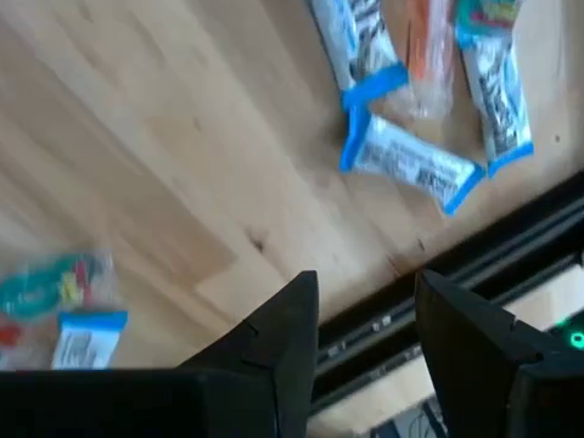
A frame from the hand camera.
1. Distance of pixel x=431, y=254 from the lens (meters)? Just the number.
0.27
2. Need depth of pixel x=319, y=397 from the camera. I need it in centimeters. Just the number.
31
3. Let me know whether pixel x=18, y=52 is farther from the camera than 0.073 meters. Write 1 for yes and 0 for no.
1
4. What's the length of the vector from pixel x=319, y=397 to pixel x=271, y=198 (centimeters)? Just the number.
18
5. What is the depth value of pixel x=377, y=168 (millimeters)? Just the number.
203
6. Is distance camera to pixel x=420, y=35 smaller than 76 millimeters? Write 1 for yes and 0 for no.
0
